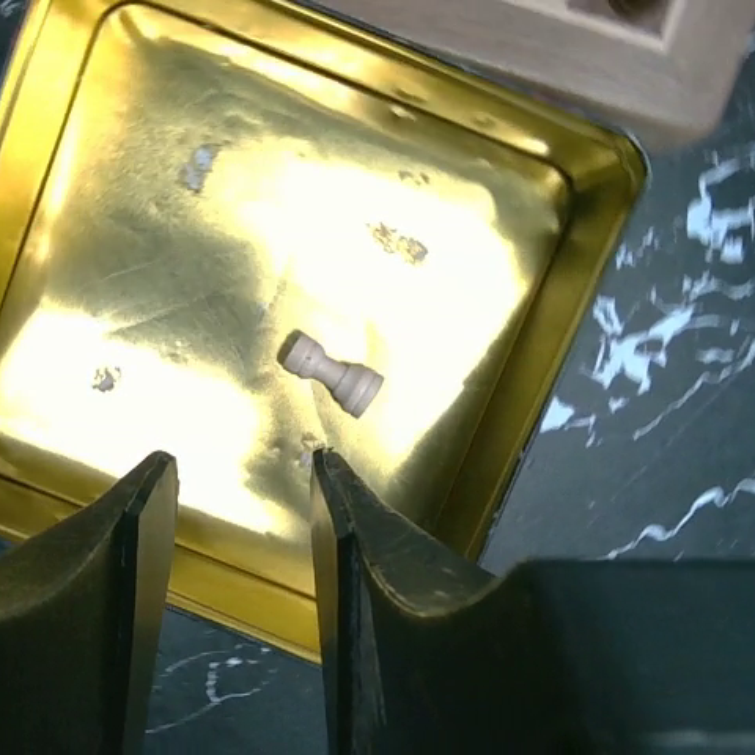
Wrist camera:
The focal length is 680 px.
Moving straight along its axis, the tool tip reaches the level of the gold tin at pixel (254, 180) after 117 millimeters.
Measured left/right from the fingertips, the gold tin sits 2 millimeters to the right.
